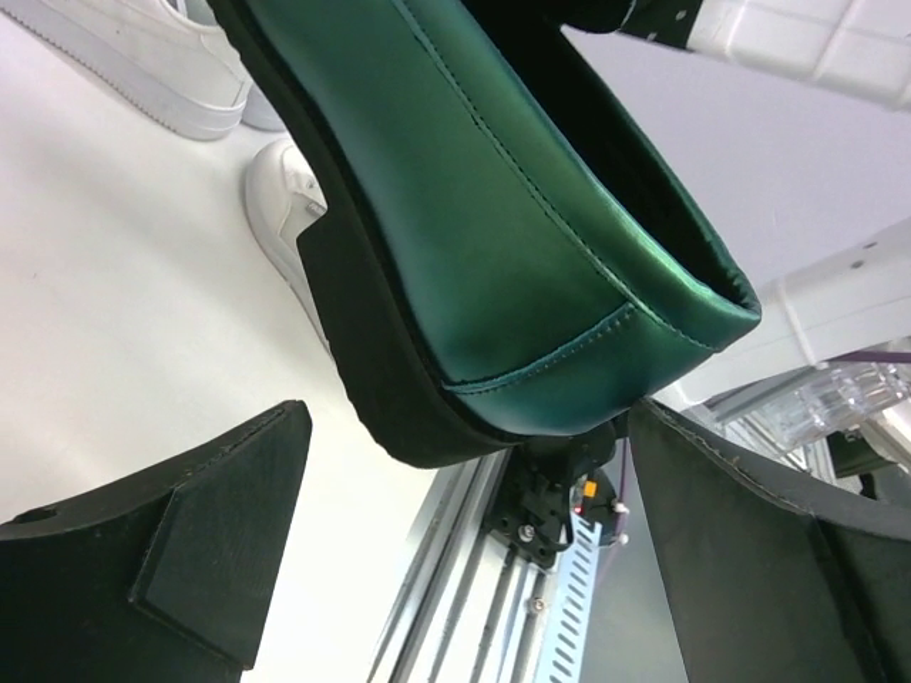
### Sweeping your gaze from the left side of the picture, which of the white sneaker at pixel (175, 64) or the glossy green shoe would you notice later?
the glossy green shoe

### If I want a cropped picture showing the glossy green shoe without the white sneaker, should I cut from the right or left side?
left

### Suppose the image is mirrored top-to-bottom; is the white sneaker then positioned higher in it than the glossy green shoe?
no

